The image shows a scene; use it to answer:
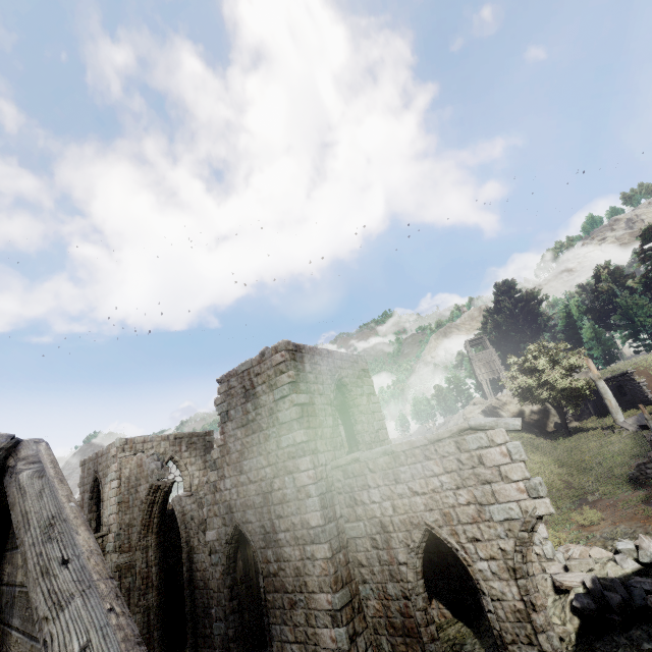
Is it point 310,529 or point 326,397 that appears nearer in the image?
point 310,529

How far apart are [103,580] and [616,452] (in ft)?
73.2

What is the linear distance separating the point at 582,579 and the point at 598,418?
24.4 m

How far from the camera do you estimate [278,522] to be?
35.9ft

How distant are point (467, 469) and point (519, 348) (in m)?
54.3

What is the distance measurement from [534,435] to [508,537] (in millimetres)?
23108

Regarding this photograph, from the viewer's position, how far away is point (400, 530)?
9.55 metres

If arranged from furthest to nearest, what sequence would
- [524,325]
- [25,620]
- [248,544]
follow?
[524,325] → [248,544] → [25,620]

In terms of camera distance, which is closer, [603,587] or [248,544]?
[603,587]

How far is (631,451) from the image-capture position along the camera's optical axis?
53.4 feet

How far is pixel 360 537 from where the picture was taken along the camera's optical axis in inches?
404

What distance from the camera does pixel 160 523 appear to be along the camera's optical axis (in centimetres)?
1612

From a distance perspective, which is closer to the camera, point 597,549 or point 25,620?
point 25,620

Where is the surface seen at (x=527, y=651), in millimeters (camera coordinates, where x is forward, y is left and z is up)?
(7395, -4564, -7383)

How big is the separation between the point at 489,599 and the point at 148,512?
49.3ft

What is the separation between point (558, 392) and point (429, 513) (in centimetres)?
2027

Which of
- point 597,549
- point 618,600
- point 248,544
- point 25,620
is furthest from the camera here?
point 248,544

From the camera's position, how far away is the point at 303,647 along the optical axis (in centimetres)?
958

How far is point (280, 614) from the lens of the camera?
10.2 meters

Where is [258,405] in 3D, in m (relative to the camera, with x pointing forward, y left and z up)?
(12.48, 2.59, -3.06)

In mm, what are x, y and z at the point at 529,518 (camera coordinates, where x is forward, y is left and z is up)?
(7730, -4819, -4554)

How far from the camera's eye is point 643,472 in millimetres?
13039

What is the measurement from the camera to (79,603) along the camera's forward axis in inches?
83.4
